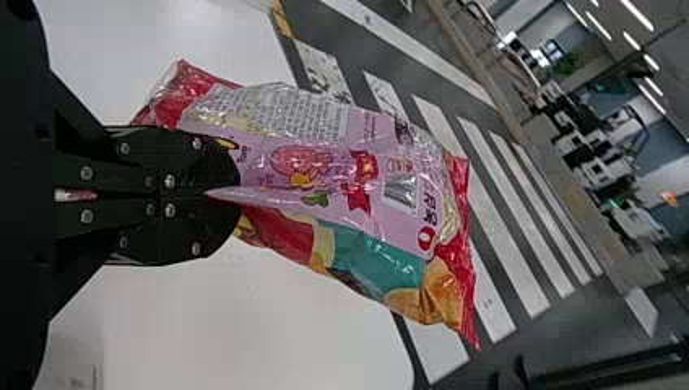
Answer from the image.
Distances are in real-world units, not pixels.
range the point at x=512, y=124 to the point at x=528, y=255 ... 3.42 m
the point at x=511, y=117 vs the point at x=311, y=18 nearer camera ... The point at x=311, y=18
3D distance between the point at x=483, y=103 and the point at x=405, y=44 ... 2.00 m
